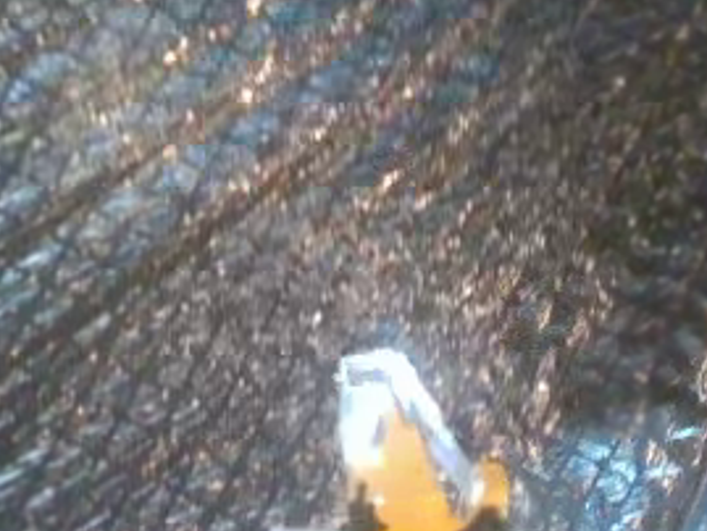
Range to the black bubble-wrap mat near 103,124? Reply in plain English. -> Looks like 34.3 centimeters.
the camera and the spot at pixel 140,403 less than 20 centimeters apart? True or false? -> false
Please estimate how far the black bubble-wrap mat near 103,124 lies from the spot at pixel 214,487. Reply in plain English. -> Approximately 8.1 centimeters.
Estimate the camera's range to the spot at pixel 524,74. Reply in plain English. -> I'd estimate 35.6 centimeters.
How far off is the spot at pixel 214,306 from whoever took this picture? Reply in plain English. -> The spot at pixel 214,306 sits about 34.7 centimeters away.
